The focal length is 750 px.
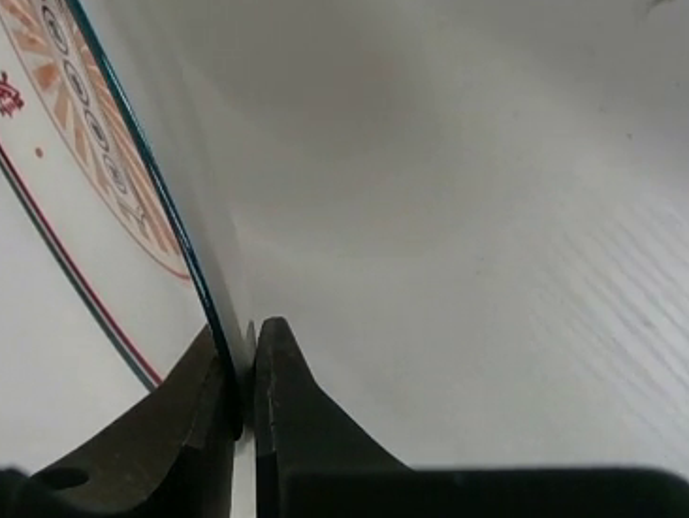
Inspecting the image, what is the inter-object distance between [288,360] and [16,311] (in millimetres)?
317

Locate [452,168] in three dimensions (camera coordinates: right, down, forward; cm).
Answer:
(3.1, -2.7, 22.2)

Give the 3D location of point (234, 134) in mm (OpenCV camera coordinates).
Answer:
(-39, -44, 260)

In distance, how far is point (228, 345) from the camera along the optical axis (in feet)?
0.397

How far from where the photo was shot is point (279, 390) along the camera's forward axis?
0.333ft

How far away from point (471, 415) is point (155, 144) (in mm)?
163

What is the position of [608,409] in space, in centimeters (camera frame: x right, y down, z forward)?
(7.3, 4.2, 21.4)

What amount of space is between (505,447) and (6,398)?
304mm

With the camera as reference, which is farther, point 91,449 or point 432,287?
point 432,287

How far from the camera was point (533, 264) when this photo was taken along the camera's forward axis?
21.5cm

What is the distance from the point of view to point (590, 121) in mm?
197

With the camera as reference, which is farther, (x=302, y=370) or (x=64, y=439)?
(x=64, y=439)

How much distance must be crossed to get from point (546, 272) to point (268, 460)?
149mm

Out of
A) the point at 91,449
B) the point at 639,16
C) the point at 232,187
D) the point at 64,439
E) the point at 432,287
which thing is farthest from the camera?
the point at 64,439

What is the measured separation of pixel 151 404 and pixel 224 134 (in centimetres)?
17.8

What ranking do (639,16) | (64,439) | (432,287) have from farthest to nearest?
(64,439) > (432,287) > (639,16)

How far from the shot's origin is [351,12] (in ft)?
0.733

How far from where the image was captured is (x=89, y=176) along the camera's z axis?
179 millimetres

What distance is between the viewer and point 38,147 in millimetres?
183

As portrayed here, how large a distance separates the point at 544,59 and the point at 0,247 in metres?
0.297

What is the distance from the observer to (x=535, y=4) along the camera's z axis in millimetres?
196

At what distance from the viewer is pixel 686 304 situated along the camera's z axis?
0.194m

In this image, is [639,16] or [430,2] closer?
[639,16]
